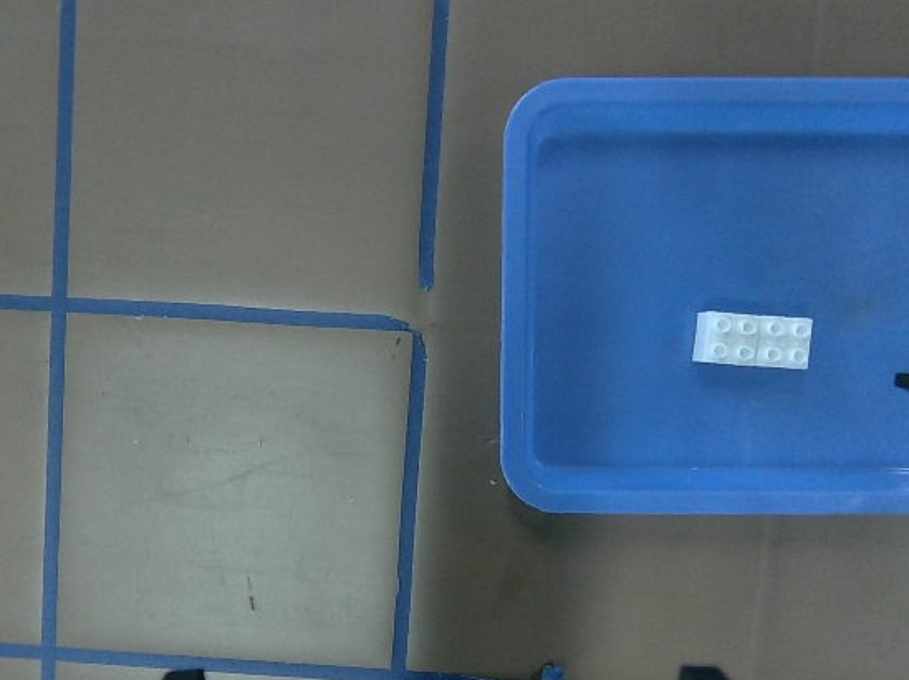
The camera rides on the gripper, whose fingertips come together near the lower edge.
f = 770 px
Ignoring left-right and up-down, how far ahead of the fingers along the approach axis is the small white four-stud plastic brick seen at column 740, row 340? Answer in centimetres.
33 centimetres
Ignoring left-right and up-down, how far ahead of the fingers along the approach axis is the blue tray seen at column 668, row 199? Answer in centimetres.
35 centimetres
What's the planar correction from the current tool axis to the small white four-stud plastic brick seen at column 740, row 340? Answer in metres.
0.21 metres to the right, then 0.06 metres up
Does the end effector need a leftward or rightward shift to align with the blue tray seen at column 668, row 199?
Right
